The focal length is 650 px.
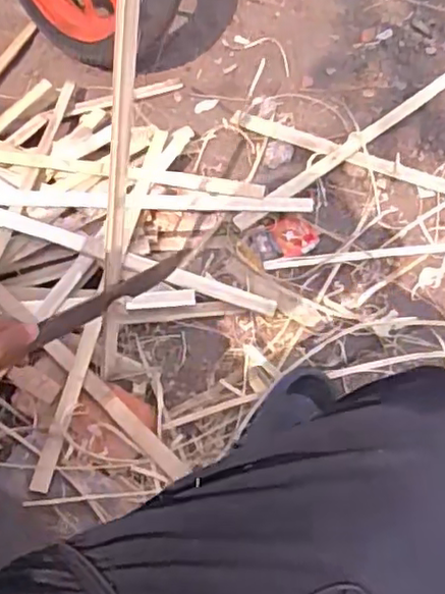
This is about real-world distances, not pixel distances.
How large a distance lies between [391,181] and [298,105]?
0.700 feet

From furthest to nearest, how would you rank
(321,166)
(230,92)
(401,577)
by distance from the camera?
1. (230,92)
2. (321,166)
3. (401,577)

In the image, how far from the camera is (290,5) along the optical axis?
1227 millimetres

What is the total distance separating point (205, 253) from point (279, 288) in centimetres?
12.8

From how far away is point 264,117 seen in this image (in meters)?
1.048

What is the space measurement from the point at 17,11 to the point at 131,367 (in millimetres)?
791

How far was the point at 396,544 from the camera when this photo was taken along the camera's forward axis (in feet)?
0.842

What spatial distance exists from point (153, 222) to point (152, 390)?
0.808 ft

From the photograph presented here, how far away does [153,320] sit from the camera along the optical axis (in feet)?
2.893

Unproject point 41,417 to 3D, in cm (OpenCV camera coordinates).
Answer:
(-21.8, 14.0, 80.5)

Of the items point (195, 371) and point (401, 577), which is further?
point (195, 371)

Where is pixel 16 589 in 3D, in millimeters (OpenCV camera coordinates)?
(-96, 133, 325)

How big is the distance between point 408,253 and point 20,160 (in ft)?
1.943

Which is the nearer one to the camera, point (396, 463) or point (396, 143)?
point (396, 463)

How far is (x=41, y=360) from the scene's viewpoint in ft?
2.730

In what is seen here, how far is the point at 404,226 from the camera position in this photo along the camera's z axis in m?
0.960

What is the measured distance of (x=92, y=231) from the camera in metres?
0.920

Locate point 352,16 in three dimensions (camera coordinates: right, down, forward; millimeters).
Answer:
(255, -547, 1202)

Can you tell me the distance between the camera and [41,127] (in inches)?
40.96

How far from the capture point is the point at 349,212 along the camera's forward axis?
970 millimetres

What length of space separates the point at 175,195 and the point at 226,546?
0.696 meters

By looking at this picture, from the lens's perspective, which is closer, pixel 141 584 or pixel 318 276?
pixel 141 584

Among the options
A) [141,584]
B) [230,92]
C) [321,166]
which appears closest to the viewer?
[141,584]
